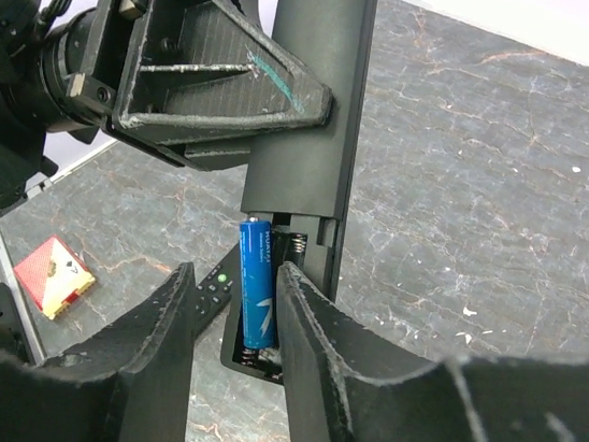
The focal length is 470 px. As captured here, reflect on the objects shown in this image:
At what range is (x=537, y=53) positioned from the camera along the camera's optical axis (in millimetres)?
628

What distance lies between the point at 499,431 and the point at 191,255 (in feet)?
1.651

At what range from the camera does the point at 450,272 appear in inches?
18.08

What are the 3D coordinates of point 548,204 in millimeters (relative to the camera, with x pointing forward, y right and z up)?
(488, 249, 16)

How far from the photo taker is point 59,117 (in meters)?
0.245

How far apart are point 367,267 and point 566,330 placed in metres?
0.172

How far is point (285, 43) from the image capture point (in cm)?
17.2

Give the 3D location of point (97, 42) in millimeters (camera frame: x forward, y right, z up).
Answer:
(180, -80, 72)

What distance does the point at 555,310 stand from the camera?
0.422m

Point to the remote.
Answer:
(296,169)

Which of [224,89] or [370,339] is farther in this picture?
[224,89]

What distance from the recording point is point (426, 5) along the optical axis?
0.742 meters

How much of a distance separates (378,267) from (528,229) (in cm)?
14.6

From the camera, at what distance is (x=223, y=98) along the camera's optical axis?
172mm

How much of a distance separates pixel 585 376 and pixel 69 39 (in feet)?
0.799

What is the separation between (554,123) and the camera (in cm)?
55.2

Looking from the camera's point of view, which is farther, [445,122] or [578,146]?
[445,122]

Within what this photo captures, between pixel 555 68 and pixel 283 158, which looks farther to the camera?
pixel 555 68
